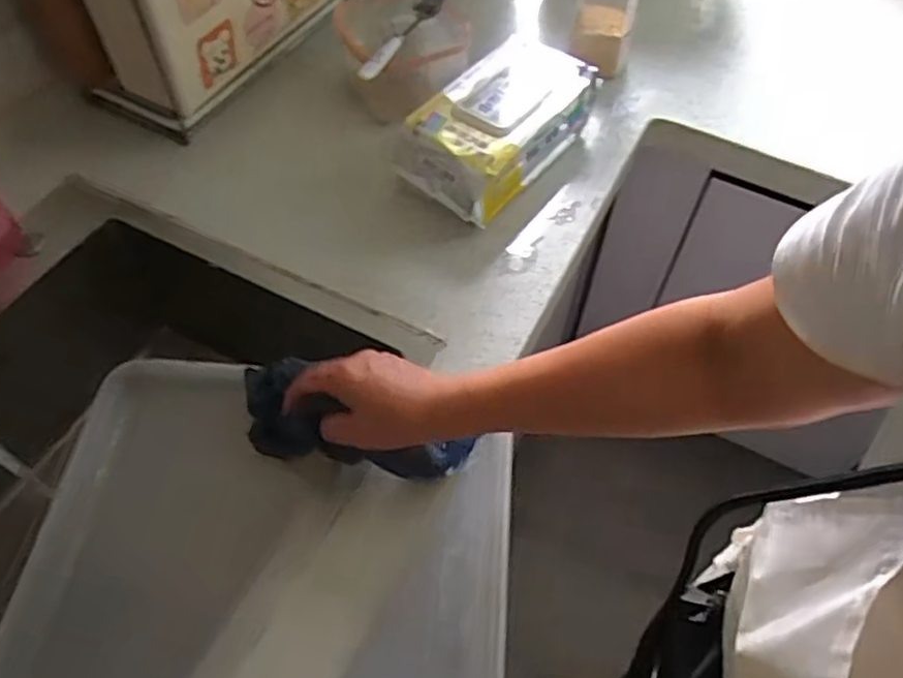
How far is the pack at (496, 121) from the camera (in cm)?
77.5
